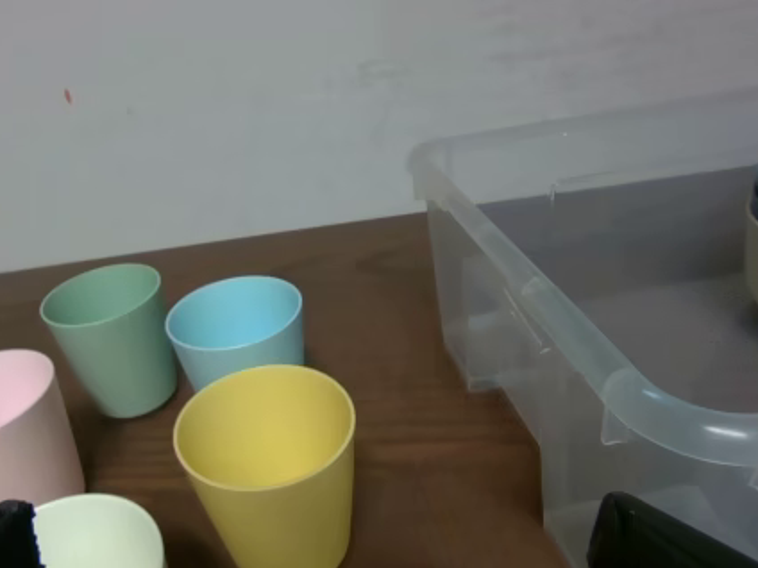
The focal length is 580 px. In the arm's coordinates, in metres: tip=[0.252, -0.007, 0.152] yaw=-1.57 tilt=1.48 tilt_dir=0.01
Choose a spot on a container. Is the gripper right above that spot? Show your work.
Container: pixel (689, 409)
Spot straight below the gripper: below the image
Gap right in the image ≈ 0.098 m
Gap up in the image ≈ 0.050 m
Image right, in the arm's axes = (cos(yaw), sin(yaw)) = (cos(-1.57), sin(-1.57)) = (0.001, -1.000)
Image up, in the arm's axes = (-sin(yaw), cos(yaw)) = (1.000, 0.001)
Move = gap right × image right + gap up × image up = 0.098 × (0.001, -1.000) + 0.050 × (1.000, 0.001) = (0.050, -0.098) m
New position = tip + move = (0.252, -0.007) + (0.050, -0.098) = (0.302, -0.105) m
Length of the move = √(0.050² + (-0.098)²) = 0.110 m
Lined up (within 0.02 m)? 0.110 ≥ 0.02, so no
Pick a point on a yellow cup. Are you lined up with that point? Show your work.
Yellow cup: pixel (265, 427)
Spot straight below the gripper: below the image
Gap right in the image ≈ -0.030 m
Gap up in the image ≈ 0.152 m
Image right, in the arm's axes = (cos(yaw), sin(yaw)) = (cos(-1.57), sin(-1.57)) = (0.001, -1.000)
Image up, in the arm's axes = (-sin(yaw), cos(yaw)) = (1.000, 0.001)
Move = gap right × image right + gap up × image up = -0.030 × (0.001, -1.000) + 0.152 × (1.000, 0.001) = (0.152, 0.030) m
New position = tip + move = (0.252, -0.007) + (0.152, 0.030) = (0.404, 0.023) m
Length of the move = √(0.152² + 0.030²) = 0.155 m
Lined up (within 0.02 m)? 0.155 ≥ 0.02, so no
